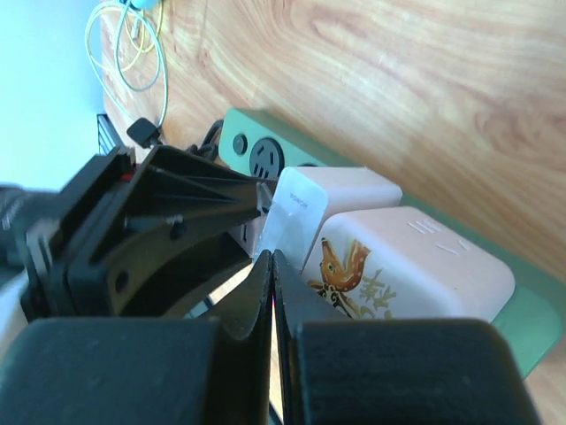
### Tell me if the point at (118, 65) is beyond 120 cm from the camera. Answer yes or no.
No

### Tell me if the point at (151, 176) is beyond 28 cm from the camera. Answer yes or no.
No

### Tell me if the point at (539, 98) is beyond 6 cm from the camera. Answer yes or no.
Yes

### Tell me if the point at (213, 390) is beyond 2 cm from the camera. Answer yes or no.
Yes

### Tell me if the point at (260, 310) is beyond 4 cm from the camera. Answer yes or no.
Yes

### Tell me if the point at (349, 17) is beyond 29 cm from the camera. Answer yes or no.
No

